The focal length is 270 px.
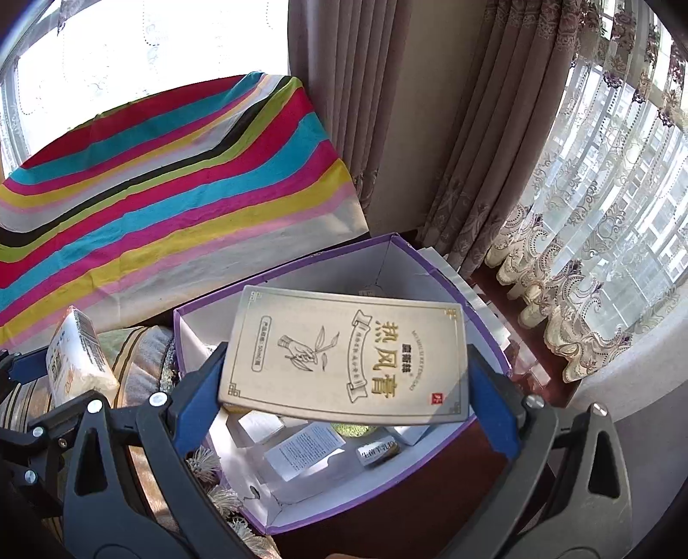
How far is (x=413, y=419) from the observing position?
81 mm

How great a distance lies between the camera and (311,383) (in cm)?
8.7

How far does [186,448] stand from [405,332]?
0.294 ft

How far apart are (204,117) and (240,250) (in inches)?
19.76

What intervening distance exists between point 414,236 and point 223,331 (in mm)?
1052

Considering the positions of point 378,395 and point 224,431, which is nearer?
point 378,395

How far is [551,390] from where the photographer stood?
0.80 metres

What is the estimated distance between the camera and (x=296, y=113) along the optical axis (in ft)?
1.33

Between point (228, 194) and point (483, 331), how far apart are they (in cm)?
41.4

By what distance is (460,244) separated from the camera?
3.139 feet

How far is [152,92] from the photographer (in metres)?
0.45

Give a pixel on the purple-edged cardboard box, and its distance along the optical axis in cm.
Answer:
(434, 275), 32.3 cm

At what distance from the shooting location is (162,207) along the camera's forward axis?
0.35 m

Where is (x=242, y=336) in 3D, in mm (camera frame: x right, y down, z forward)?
(-41, 27, 95)

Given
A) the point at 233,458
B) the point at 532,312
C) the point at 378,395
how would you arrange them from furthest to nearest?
the point at 532,312
the point at 233,458
the point at 378,395

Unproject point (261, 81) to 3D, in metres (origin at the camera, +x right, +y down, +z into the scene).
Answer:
(-0.216, -0.462, 0.514)

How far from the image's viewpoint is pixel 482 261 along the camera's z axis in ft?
3.34

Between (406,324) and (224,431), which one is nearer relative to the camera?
(406,324)

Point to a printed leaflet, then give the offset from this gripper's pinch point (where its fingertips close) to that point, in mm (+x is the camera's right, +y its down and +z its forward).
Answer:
[307, 447], offset (-45, 158, 107)
